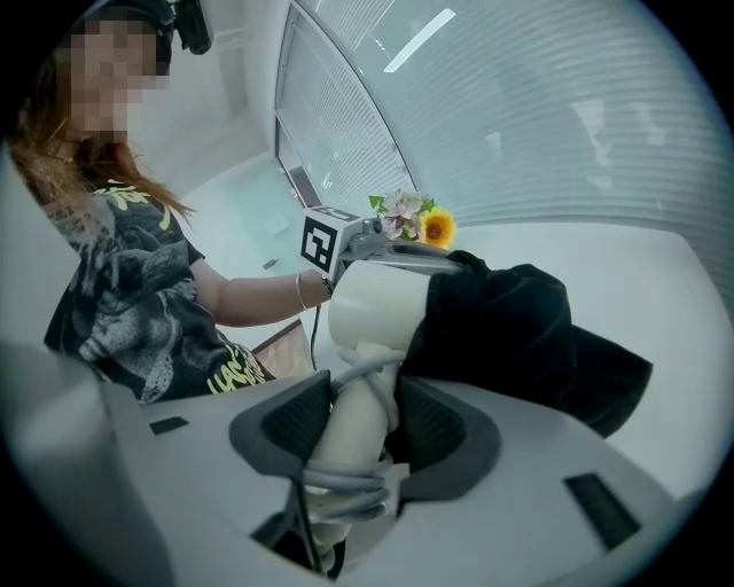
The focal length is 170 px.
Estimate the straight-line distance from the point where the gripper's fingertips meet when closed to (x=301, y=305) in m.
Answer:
0.191

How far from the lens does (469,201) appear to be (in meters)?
0.492

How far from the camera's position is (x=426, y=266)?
0.166 meters

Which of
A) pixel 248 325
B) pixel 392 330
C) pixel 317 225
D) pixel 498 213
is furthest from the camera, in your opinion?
pixel 498 213

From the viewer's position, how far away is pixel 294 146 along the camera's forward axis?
4.202 feet

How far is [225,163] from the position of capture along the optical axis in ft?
5.585

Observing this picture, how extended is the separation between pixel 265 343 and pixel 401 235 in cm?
266.4

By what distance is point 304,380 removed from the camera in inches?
3.21

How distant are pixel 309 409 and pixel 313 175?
1.707 metres

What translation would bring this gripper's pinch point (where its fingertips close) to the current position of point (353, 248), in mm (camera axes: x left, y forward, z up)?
(8, 84, 98)

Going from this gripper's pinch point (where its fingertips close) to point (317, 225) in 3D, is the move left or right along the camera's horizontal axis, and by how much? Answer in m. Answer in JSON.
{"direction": "left", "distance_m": 0.048}

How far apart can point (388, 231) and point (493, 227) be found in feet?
1.171

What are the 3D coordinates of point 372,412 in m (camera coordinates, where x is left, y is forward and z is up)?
(-0.003, 0.080, -0.066)

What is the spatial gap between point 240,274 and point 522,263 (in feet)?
8.938

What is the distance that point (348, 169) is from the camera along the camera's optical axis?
90.8cm

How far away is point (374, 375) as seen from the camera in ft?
0.296

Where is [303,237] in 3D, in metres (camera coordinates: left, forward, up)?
(0.077, 0.197, 0.061)

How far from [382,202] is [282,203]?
7.700 ft

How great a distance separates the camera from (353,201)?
107.3 centimetres

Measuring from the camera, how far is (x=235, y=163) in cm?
176.5

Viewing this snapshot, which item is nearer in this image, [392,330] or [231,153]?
[392,330]

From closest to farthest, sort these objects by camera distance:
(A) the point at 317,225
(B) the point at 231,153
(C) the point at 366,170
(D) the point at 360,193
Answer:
1. (A) the point at 317,225
2. (C) the point at 366,170
3. (D) the point at 360,193
4. (B) the point at 231,153

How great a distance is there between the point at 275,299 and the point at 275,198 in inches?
97.74

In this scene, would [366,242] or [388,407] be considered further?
[366,242]

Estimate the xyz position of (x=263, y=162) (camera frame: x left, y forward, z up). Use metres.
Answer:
(1.476, 1.914, 1.793)

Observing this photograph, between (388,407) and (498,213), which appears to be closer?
(388,407)

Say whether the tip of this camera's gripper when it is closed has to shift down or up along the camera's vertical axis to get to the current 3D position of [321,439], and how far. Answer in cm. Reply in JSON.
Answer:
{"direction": "down", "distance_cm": 2.9}
